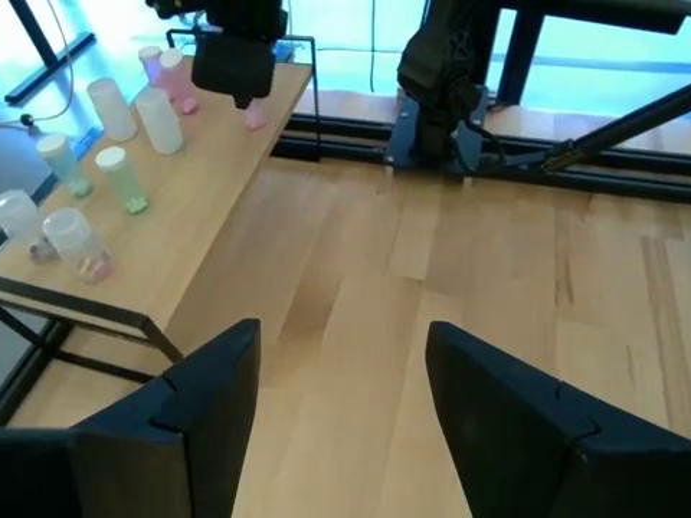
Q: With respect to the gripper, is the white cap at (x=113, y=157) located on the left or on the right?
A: left
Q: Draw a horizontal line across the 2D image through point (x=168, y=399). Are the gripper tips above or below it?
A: Above.
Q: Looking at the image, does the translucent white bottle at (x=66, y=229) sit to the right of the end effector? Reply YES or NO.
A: NO.
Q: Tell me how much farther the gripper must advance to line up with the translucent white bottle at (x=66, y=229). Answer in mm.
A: 248
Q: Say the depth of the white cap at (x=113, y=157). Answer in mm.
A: 401
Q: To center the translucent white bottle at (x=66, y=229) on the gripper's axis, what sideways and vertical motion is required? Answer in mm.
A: 194 left / 42 down
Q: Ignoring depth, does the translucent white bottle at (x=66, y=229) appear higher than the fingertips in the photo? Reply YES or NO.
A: YES.
